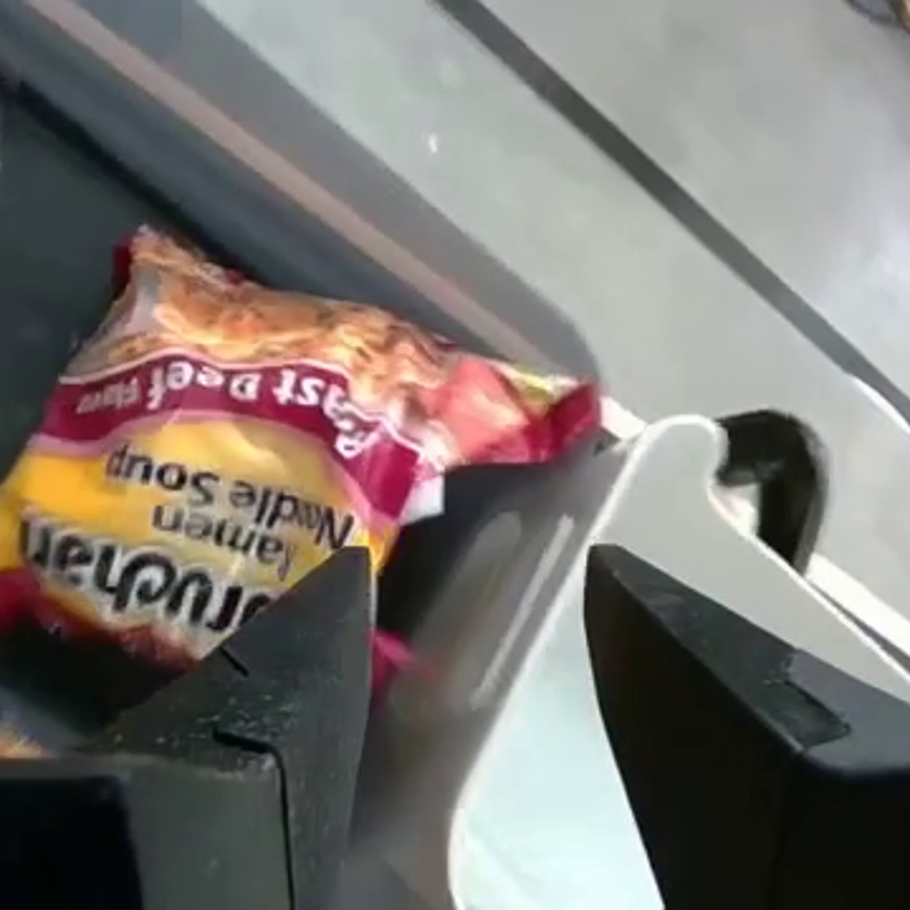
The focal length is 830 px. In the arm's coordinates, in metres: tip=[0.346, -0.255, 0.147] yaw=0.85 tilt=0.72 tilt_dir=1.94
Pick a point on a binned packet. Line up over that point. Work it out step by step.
Binned packet: pixel (248, 506)
Going straight down, the gripper lands at: (278, 633)
Offset right in the image ≈ -0.020 m
Offset up in the image ≈ 0.024 m
Image right, in the arm's axes = (cos(yaw), sin(yaw)) = (cos(0.85), sin(0.85)) = (0.660, 0.751)
Image up, in the arm's axes = (-sin(yaw), cos(yaw)) = (-0.751, 0.660)
Move = offset right × image right + offset up × image up = -0.020 × (0.660, 0.751) + 0.024 × (-0.751, 0.660) = (-0.031, 0.001) m
Target = tip + move = (0.346, -0.255) + (-0.031, 0.001) = (0.315, -0.254) m
Length of the move = √((-0.031)² + 0.001²) = 0.031 m
Already lined up (within 0.02 m)? 0.031 ≥ 0.02, so no
